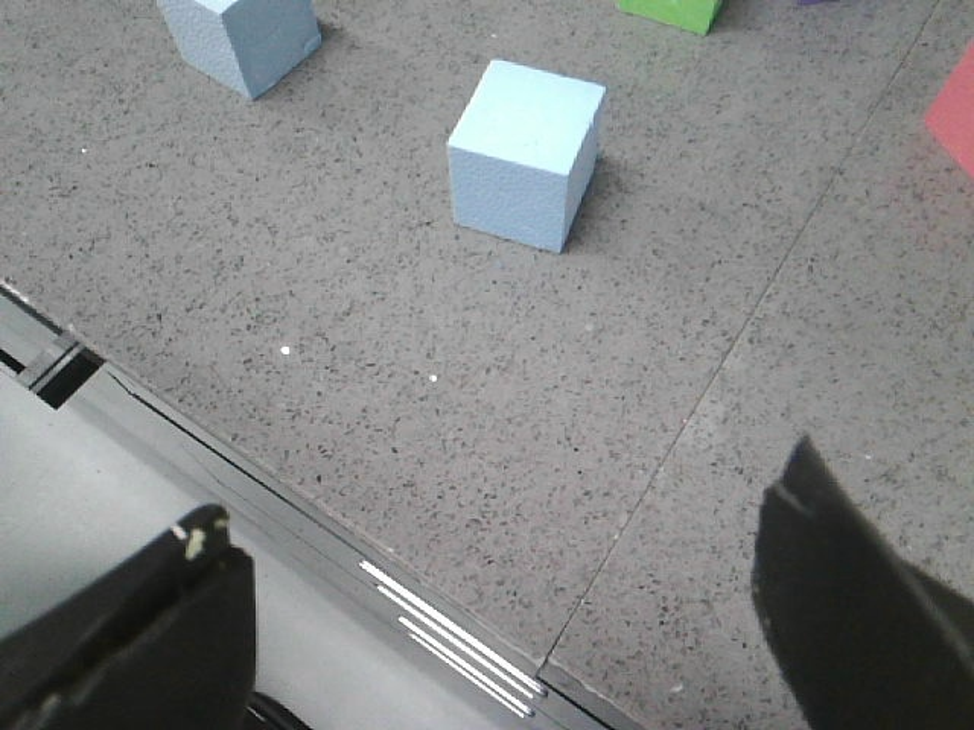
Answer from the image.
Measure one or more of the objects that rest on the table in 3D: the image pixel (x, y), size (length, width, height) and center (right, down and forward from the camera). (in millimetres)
1. light blue cube: [522, 152], [62, 61, 61], [21, -100, 373] mm

